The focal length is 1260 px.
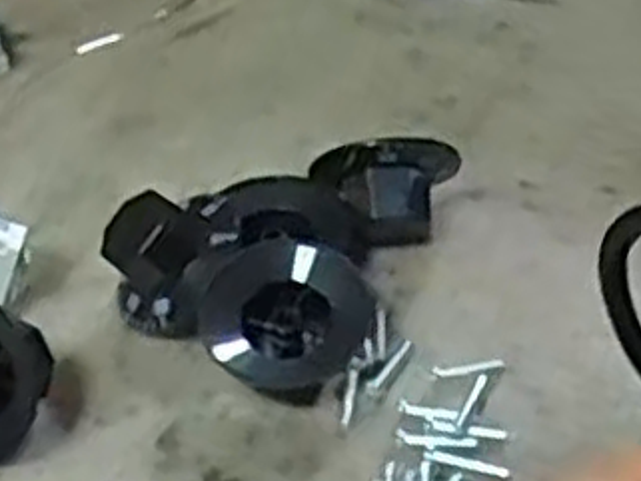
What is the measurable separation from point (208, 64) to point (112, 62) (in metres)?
0.04

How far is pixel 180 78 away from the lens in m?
0.49

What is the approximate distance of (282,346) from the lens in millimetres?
367

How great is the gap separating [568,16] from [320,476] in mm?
249

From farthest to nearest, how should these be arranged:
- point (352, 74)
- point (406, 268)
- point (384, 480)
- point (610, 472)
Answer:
point (352, 74)
point (406, 268)
point (384, 480)
point (610, 472)

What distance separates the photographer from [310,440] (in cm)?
35.8

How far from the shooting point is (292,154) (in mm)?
455

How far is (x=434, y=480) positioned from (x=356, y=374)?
0.137 feet

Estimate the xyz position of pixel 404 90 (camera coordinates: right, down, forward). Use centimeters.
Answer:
(3.2, -5.8, 48.4)

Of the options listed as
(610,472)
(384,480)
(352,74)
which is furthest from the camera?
(352,74)

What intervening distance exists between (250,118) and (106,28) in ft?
0.31

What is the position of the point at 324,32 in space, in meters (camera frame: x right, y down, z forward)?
(0.002, -0.085, 0.514)

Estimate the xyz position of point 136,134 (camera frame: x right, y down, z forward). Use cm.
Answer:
(-7.0, -4.0, 47.1)

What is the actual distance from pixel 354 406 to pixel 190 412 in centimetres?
4.8

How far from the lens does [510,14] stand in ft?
1.71

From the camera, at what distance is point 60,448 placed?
36.0cm

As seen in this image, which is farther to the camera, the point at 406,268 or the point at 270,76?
the point at 270,76

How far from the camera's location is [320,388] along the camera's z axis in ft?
1.20

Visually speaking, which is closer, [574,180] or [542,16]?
[574,180]

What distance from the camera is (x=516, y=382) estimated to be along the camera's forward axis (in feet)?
1.21

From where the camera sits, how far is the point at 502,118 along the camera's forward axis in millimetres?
467

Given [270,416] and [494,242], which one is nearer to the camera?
[270,416]
